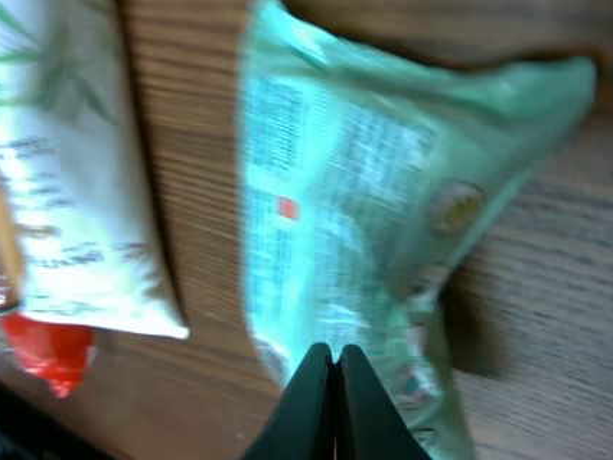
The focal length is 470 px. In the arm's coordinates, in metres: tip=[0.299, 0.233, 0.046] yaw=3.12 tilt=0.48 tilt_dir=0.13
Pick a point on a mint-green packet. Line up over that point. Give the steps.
Mint-green packet: at (393, 144)
Spot straight below the gripper: (366, 317)
Error right in the image ~ -0.001 m
Error up in the image ~ 0.038 m
Image right, in the arm's axes = (cos(yaw), sin(yaw)) = (cos(3.12), sin(3.12)) = (-1.000, 0.022)
Image up, in the arm's axes = (-sin(yaw), cos(yaw)) = (-0.022, -1.000)
Move = error right * image right + error up * image up = -0.001 * (-1.000, 0.022) + 0.038 * (-0.022, -1.000) = (0.000, -0.038) m
New position = tip + move = (0.299, 0.233) + (0.000, -0.038) = (0.299, 0.195) m
Length of the move = sqrt(0.000**2 + (-0.038)**2) = 0.038 m
Lined up before the move (within 0.02 m)? 0.038 >= 0.02, so no
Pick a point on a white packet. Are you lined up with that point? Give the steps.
White packet: at (12, 3)
Spot straight below the gripper: (366, 317)
Error right in the image ~ -0.103 m
Error up in the image ~ 0.062 m
Image right, in the arm's axes = (cos(yaw), sin(yaw)) = (cos(3.12), sin(3.12)) = (-1.000, 0.022)
Image up, in the arm's axes = (-sin(yaw), cos(yaw)) = (-0.022, -1.000)
Move = error right * image right + error up * image up = -0.103 * (-1.000, 0.022) + 0.062 * (-0.022, -1.000) = (0.102, -0.064) m
New position = tip + move = (0.299, 0.233) + (0.102, -0.064) = (0.401, 0.169) m
Length of the move = sqrt(0.102**2 + (-0.064)**2) = 0.120 m
Lined up (within 0.02 m)? 0.120 >= 0.02, so no
